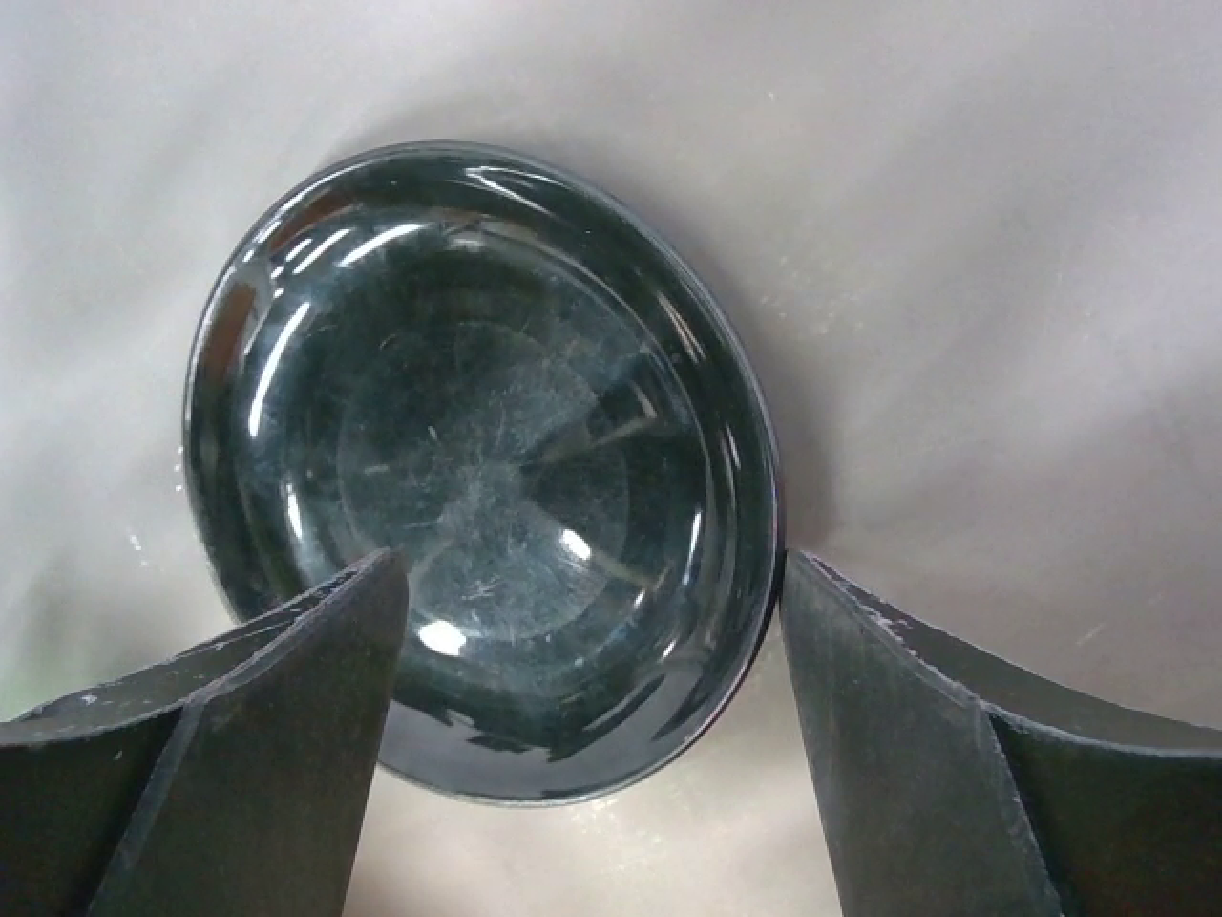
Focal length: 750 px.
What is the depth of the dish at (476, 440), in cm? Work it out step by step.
Actual span ≈ 14.7 cm
Edge pixels: (254, 227), (722, 708)
Span in pixels = sqrt((722 - 254)^2 + (708 - 227)^2) = 671 px
Distance from the camera = focal length * actual span / span in pixels = 750 * 14.7 / 671 = 16.4 cm
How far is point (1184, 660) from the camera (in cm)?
13.4
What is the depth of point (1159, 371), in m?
0.126
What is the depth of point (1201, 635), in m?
0.132
